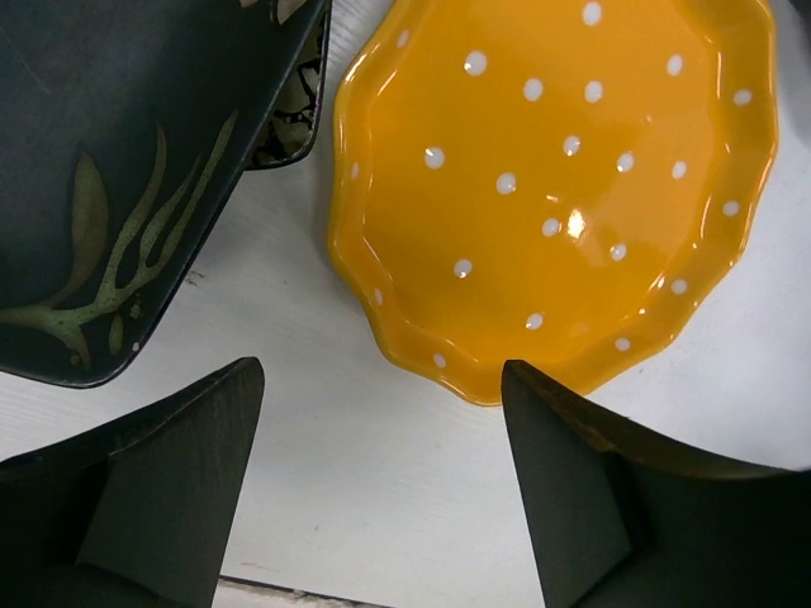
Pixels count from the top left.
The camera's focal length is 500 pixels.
Which border of the image, left or right, is farther from the yellow plate at <553, 164>? Answer: left
Laying a cloth over one half of the frame, right or left, which half leaves the part of the dark floral plate at <136, 104> uncovered? Answer: right
